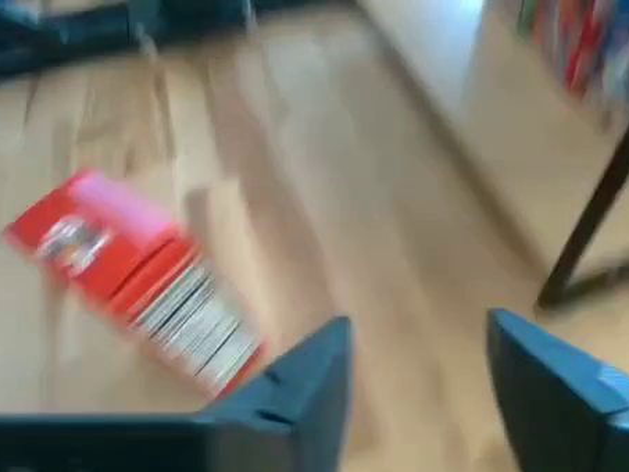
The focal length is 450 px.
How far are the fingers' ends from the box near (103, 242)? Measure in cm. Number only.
14
